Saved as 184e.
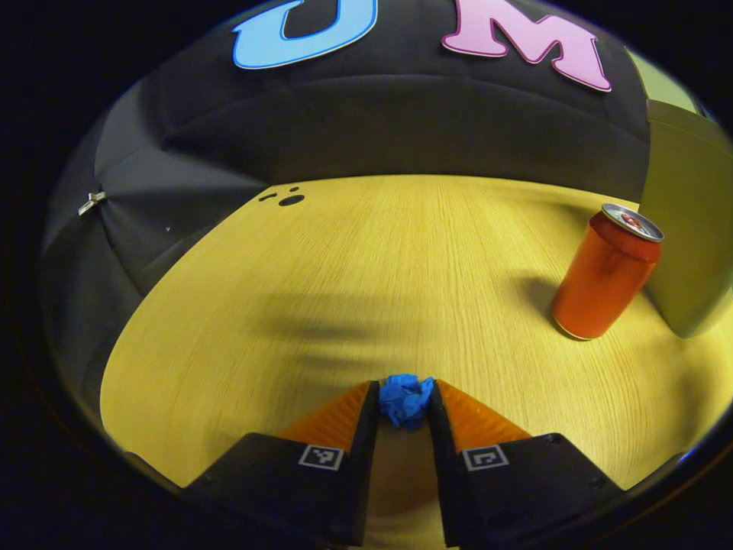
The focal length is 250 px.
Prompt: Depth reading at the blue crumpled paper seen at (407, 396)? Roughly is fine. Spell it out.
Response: five inches

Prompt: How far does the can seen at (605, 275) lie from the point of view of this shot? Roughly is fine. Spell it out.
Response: four inches

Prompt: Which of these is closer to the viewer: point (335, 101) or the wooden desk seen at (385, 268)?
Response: the wooden desk seen at (385, 268)

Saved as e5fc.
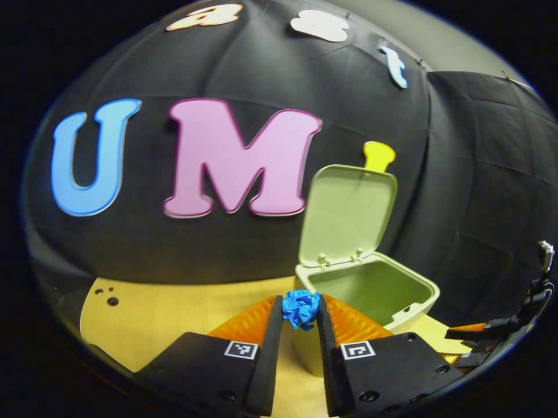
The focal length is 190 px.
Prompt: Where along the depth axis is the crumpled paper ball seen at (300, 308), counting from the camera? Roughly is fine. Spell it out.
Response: five inches

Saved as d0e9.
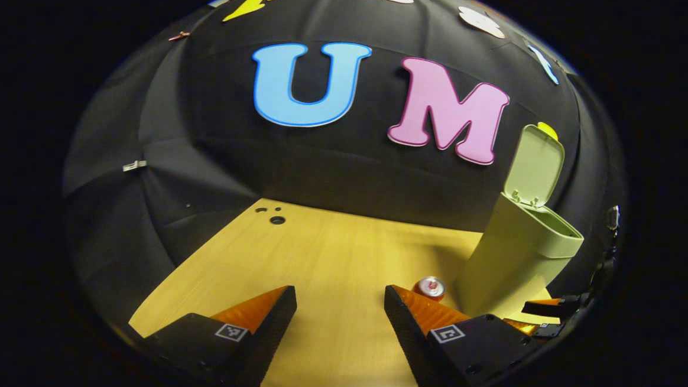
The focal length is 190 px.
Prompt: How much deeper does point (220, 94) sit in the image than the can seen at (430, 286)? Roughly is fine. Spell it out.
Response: seven inches

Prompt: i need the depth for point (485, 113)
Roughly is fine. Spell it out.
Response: fifteen inches

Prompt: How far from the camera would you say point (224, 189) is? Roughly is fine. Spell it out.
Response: twenty-four inches

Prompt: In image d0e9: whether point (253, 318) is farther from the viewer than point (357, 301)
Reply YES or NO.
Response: NO

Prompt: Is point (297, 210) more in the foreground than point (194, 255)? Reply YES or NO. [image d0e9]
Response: NO

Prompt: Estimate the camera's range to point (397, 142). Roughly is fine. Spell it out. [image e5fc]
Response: twenty-two inches

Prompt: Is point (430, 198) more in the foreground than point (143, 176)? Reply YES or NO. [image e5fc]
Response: NO

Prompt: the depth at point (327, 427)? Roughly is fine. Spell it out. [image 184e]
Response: three inches

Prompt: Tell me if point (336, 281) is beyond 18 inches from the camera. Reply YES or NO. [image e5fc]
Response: NO

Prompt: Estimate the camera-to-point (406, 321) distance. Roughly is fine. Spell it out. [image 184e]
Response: seven inches

